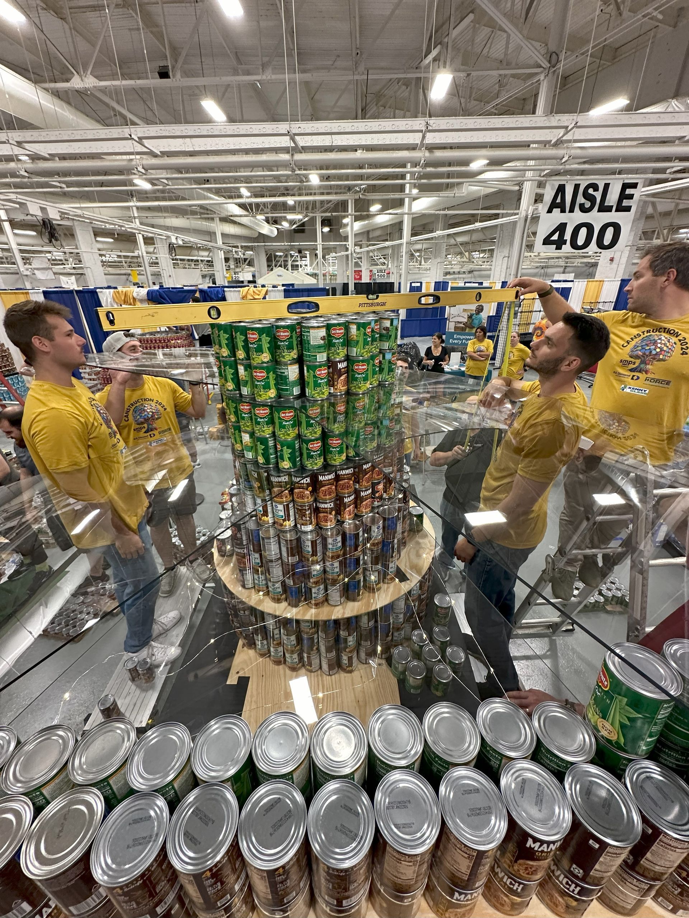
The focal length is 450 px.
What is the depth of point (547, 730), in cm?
44.4
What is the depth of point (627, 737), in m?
0.42
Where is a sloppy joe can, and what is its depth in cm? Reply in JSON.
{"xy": [468, 827], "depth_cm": 38.3}
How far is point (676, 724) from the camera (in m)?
0.42
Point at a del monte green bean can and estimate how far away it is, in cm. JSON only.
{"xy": [632, 698], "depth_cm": 40.6}
